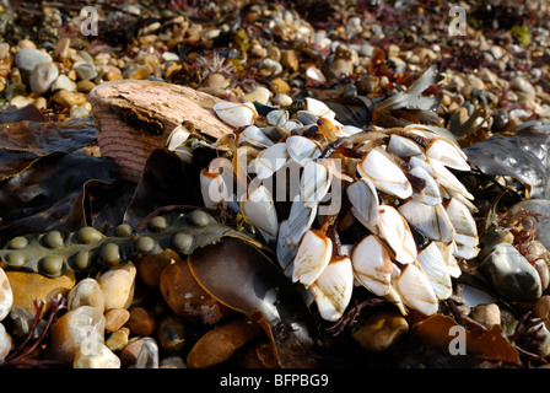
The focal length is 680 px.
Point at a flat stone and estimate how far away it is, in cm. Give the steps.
Pixel: (220, 344)
Edges: (187, 364), (253, 326)
Size in the image = √((253 − 187)² + (364 − 326)²) = 76 px
Real size ≈ 4.5 cm
Depth = focal length × real size / size in the image = 680 × 4.5 / 76 = 40.3 cm
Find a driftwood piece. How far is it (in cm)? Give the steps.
Pixel: (147, 119)
Edges: (97, 128), (219, 100)
Size in the image = √((219 − 97)² + (128 − 100)²) = 125 px
Real size ≈ 9.3 cm
Depth = focal length × real size / size in the image = 680 × 9.3 / 125 = 50.6 cm
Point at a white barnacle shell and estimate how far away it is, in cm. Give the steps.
Pixel: (334, 289)
Edges: (325, 319), (341, 257)
Size in the image = √((341 − 325)² + (319 − 257)²) = 64 px
Real size ≈ 3.8 cm
Depth = focal length × real size / size in the image = 680 × 3.8 / 64 = 40.4 cm
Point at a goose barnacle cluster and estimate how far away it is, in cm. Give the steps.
Pixel: (343, 199)
Edges: (215, 145), (473, 256)
Size in the image = √((473 − 215)² + (256 − 145)²) = 281 px
Real size ≈ 17.2 cm
Depth = focal length × real size / size in the image = 680 × 17.2 / 281 = 41.6 cm
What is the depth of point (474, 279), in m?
0.473
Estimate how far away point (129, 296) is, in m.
0.429
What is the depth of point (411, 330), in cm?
41.4
